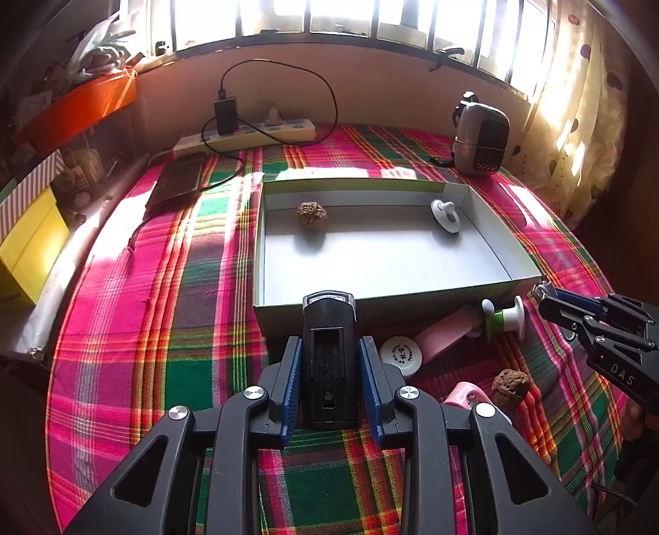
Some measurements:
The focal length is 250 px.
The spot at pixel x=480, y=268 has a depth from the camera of 220 mm.
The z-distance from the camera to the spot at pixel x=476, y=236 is 252 mm.
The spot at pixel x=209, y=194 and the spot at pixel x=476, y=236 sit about 324 mm from each other.
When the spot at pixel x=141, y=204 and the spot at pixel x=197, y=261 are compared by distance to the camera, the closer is the spot at pixel x=197, y=261.
